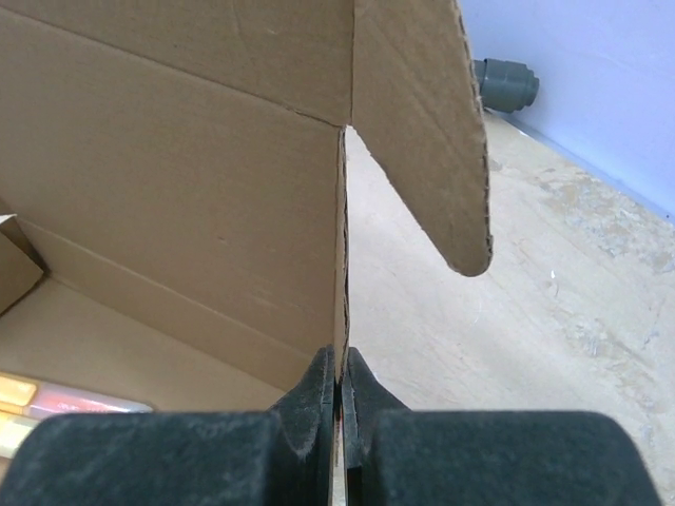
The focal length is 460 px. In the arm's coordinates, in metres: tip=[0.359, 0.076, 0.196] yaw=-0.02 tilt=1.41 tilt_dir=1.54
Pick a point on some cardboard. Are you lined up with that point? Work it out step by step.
Cardboard: at (136, 123)
Spot straight below the gripper: (319, 455)
Error right in the picture ~ -0.071 m
Error up in the picture ~ 0.062 m
Picture right, in the arm's axes = (cos(yaw), sin(yaw)) = (cos(-0.02), sin(-0.02)) = (1.000, -0.020)
Picture up, in the arm's axes = (-sin(yaw), cos(yaw)) = (0.020, 1.000)
Move = error right * picture right + error up * picture up = -0.071 * (1.000, -0.020) + 0.062 * (0.020, 1.000) = (-0.070, 0.063) m
Goal = tip + move = (0.359, 0.076) + (-0.070, 0.063) = (0.289, 0.139) m
Length of the move = sqrt((-0.070)**2 + 0.063**2) = 0.094 m
Lined up (within 0.02 m)? 0.094 >= 0.02, so no
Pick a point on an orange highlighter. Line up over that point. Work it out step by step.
Orange highlighter: at (5, 392)
Spot straight below the gripper: (319, 455)
Error right in the picture ~ -0.204 m
Error up in the picture ~ 0.030 m
Picture right, in the arm's axes = (cos(yaw), sin(yaw)) = (cos(-0.02), sin(-0.02)) = (1.000, -0.020)
Picture up, in the arm's axes = (-sin(yaw), cos(yaw)) = (0.020, 1.000)
Move = error right * picture right + error up * picture up = -0.204 * (1.000, -0.020) + 0.030 * (0.020, 1.000) = (-0.203, 0.034) m
Goal = tip + move = (0.359, 0.076) + (-0.203, 0.034) = (0.156, 0.110) m
Length of the move = sqrt((-0.203)**2 + 0.034**2) = 0.206 m
Lined up before the move (within 0.02 m)? 0.206 >= 0.02, so no
